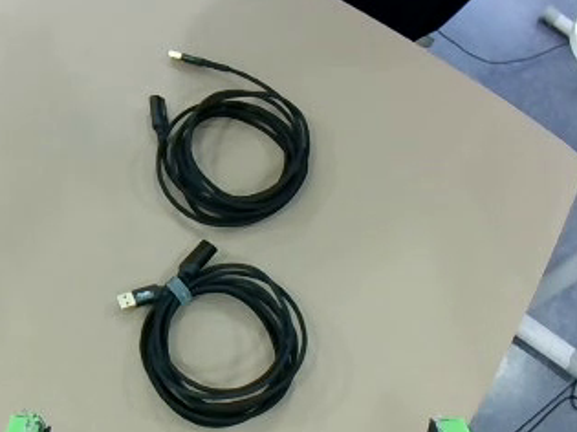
Input: For my depth test, please say which of pixel (479, 376) and pixel (187, 10) is the farther object. Reply in plain English.
Output: Looking at pixel (479, 376) and pixel (187, 10), the one further back is pixel (187, 10).
Input: Quick one: depth of pixel (365, 96)? Reply in plain English.
Output: The distance between the lens and pixel (365, 96) is 62.8cm.
Input: Does the camera see pixel (499, 427) at a greater distance than pixel (281, 399)? (yes/no)
Output: yes
